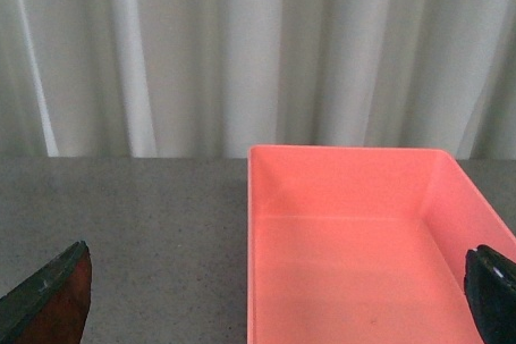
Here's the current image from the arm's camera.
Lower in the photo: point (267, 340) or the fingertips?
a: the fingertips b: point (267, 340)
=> b
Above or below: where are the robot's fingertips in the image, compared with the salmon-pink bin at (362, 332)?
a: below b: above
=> b
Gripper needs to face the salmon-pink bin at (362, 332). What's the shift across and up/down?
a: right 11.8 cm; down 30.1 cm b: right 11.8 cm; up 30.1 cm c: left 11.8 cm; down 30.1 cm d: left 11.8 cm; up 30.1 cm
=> a
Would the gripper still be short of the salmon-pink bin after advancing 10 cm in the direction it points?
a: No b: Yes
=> b
